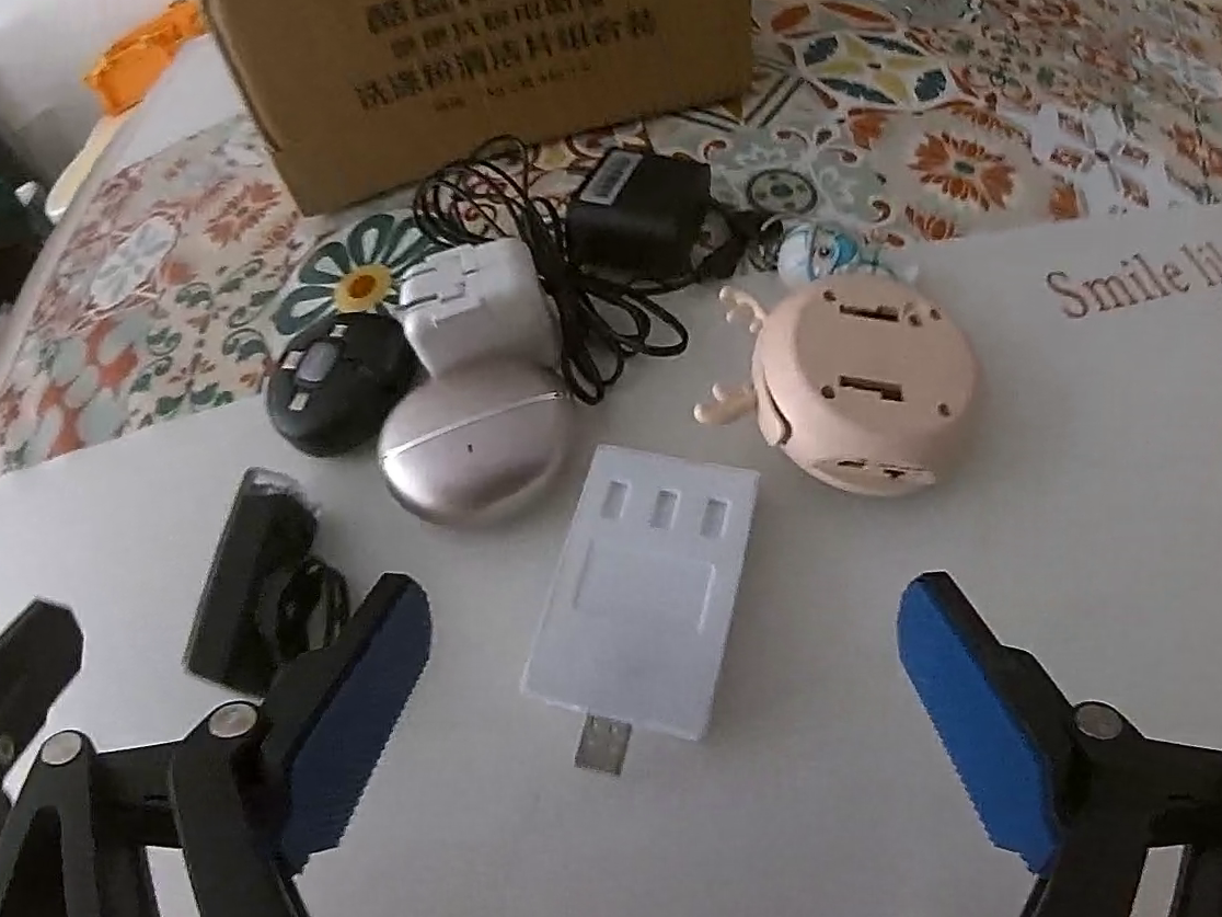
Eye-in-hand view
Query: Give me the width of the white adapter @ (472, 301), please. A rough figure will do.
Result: About 5 cm across.
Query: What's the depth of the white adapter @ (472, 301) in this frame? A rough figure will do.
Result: Looks like 20 cm.
